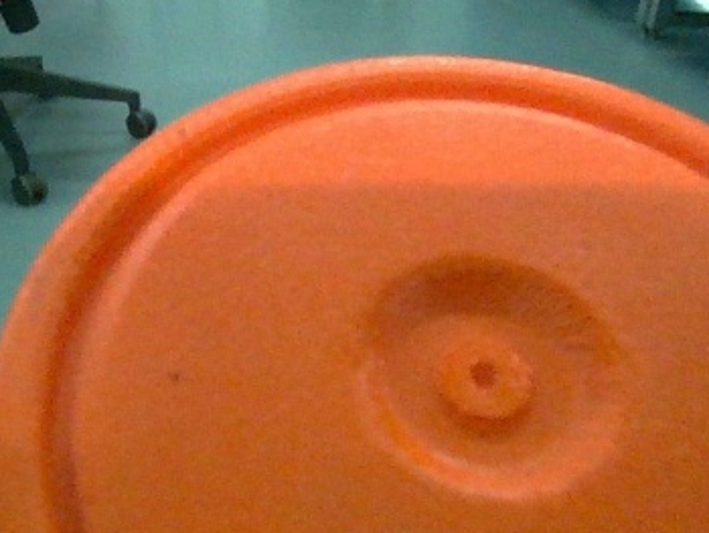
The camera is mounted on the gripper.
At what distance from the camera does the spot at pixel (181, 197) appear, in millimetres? Around 75 millimeters.
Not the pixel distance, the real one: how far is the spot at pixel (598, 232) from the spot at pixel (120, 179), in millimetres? The distance is about 45 millimeters.
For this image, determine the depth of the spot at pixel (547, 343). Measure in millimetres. Around 74 millimeters.
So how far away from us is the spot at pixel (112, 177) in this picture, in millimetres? The depth is 77 millimeters.
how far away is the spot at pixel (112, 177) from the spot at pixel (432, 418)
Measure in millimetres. Looks like 37 millimeters.
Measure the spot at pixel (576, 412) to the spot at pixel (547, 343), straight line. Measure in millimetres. About 6 millimeters.
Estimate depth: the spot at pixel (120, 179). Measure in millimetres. 76 millimeters, roughly.
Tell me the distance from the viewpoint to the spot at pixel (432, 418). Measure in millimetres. Its depth is about 70 millimeters.
